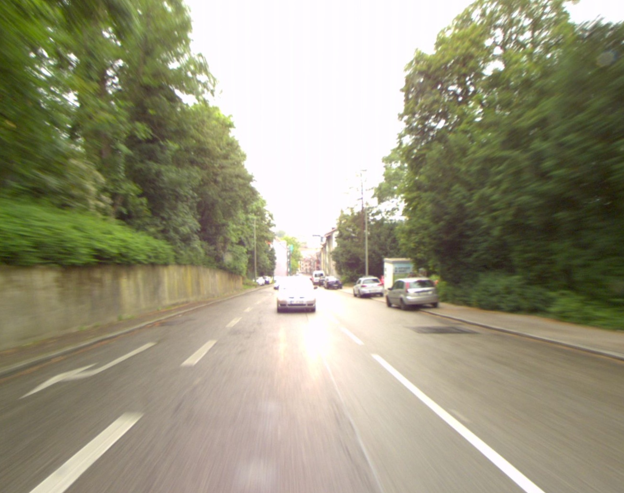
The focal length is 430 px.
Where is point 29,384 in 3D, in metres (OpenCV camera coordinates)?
(-4.85, 2.36, 6.90)

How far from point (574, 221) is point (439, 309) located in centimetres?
873

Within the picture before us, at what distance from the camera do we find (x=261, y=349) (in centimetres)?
994

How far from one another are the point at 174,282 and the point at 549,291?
17.2 m

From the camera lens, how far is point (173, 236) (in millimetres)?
21926

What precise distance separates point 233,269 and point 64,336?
100.0 feet

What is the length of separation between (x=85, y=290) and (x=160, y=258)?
692 centimetres

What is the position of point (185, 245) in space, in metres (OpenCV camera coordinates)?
(-7.22, -0.01, 24.05)

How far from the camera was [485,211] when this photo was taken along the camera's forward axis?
65.5ft

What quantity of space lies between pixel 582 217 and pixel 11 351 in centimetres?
1419

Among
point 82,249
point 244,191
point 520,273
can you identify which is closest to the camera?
point 82,249

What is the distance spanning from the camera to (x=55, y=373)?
7717 millimetres

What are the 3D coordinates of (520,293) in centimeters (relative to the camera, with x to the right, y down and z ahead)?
(729, 171, 1586)

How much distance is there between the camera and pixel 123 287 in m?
15.8

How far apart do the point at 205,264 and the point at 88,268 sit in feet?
60.0

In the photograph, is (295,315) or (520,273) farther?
(295,315)

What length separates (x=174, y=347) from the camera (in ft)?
33.6

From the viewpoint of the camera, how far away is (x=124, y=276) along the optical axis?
52.4 feet

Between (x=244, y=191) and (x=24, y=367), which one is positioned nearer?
(x=24, y=367)

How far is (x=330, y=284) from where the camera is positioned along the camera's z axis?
51279 mm

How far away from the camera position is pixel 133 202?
1830 centimetres

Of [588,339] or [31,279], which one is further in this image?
[588,339]

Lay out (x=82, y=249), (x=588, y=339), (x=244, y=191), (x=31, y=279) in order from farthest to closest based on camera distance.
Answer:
(x=244, y=191) > (x=82, y=249) > (x=588, y=339) > (x=31, y=279)
